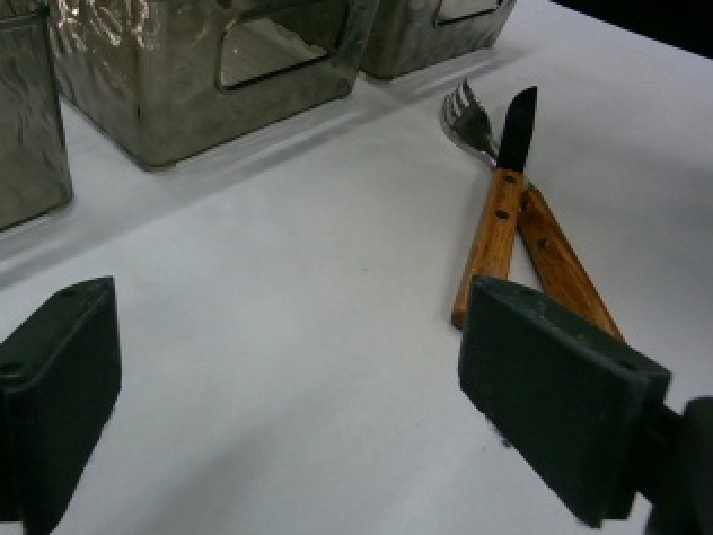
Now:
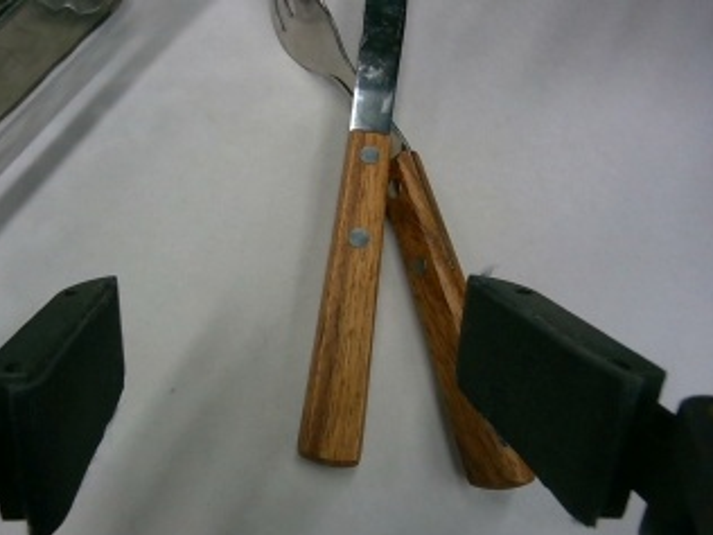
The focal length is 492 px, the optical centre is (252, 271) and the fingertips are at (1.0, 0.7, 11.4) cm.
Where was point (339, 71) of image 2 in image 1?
[488, 146]
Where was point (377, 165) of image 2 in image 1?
[515, 185]
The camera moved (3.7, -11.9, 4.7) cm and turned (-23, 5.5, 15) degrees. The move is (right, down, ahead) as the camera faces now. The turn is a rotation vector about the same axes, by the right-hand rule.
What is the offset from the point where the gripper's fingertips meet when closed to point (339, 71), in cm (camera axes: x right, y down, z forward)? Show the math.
Same point in image 1: (488, 146)
Lens distortion: small
Corrected for the turn = (488, 146) rotated by (23, -5.5, -15) degrees = (404, -158)
Parallax in y = -158 - 71 = -229 px
Pixels from centre = -158 - 271 = -429 px
Depth = (focal length * move down - pixels from centre * move ahead) / parallax = (492 * (-11.9) - (-429) * 4.7) / (-229) = (-5854.8 - (-2016.3)) / (-229) = -3838.5 / (-229) = 16.8 cm
Right of the camera = (x - centre x) * depth / focal length = (339 - 252) * 16.8 / 492 = 3.0 cm
Down from the camera = (y - centre y) * depth / focal length = (71 - 271) * 16.8 / 492 = -6.8 cm
Offset = (right, down, depth) - fingertips = (3.0, -6.8, 16.8) - (1.0, 0.7, 11.4) = (2.0, -7.5, 5.4) cm
Between the fingers? no
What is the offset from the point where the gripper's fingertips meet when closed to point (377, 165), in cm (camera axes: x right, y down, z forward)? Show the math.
Same point in image 1: (515, 185)
Lens distortion: small
Corrected for the turn = (515, 185) rotated by (23, -5.5, -15) degrees = (439, -110)
Parallax in y = -110 - 165 = -275 px
Pixels from centre = -110 - 271 = -381 px
Depth = (focal length * move down - pixels from centre * move ahead) / parallax = (492 * (-11.9) - (-381) * 4.7) / (-275) = (-5854.8 - (-1790.7)) / (-275) = -4064.1 / (-275) = 14.8 cm
Right of the camera = (x - centre x) * depth / focal length = (377 - 252) * 14.8 / 492 = 3.8 cm
Down from the camera = (y - centre y) * depth / focal length = (165 - 271) * 14.8 / 492 = -3.2 cm
Offset = (right, down, depth) - fingertips = (3.8, -3.2, 14.8) - (1.0, 0.7, 11.4) = (2.8, -3.9, 3.4) cm
Between the fingers? no
